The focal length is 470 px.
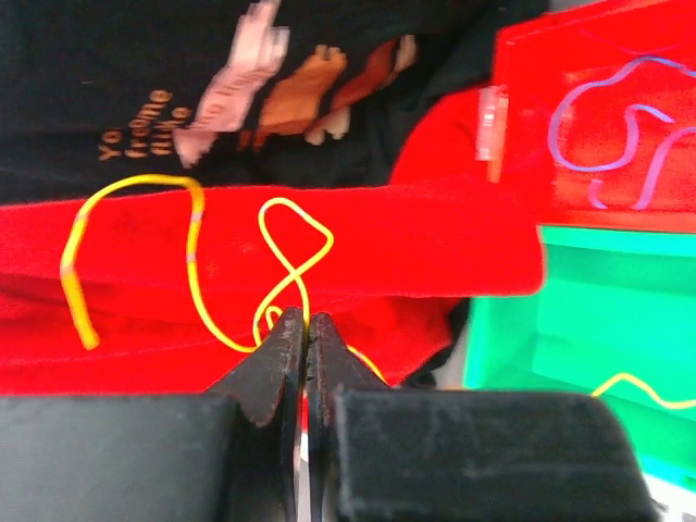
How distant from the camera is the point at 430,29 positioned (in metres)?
0.32

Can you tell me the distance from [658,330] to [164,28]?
333 millimetres

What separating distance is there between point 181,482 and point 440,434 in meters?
0.02

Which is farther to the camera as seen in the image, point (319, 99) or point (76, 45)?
point (319, 99)

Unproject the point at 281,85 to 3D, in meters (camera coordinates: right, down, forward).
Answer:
(-0.043, -0.112, 0.298)

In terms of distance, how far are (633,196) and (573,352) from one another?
11.3 cm

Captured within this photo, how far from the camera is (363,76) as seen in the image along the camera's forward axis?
0.34m

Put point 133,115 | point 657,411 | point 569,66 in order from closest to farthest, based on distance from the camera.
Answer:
point 133,115 → point 657,411 → point 569,66

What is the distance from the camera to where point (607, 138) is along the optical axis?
0.32 m

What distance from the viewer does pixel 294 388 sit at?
0.290ft

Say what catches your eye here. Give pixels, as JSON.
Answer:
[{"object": "yellow strand", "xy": [194, 268]}]

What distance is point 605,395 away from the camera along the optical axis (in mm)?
324

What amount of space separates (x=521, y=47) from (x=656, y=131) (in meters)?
0.10

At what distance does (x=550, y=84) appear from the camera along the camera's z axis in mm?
328

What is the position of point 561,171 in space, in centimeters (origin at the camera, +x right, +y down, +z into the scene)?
(14.9, -6.3, 34.2)

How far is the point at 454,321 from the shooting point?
39.7cm

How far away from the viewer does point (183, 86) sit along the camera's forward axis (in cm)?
26.2

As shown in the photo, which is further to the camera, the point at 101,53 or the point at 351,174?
the point at 351,174
